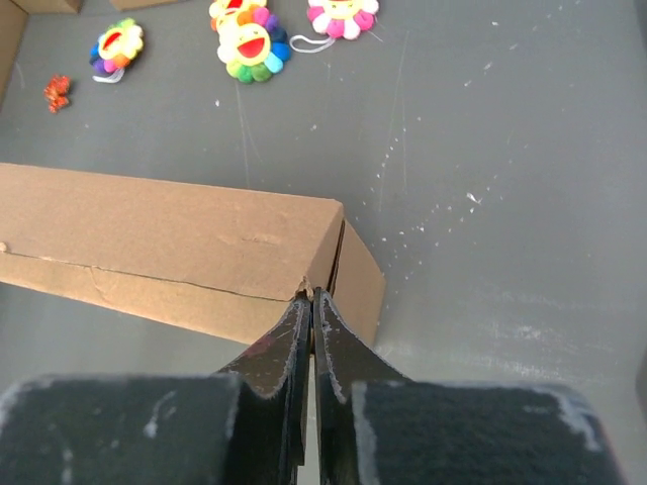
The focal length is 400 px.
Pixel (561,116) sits 33 centimetres from the camera.
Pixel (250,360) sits 8 centimetres from the camera.
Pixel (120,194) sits 21 centimetres from the camera.
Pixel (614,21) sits 33 centimetres from the camera.
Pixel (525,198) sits 32 centimetres from the camera.
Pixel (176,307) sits 18 centimetres from the camera.
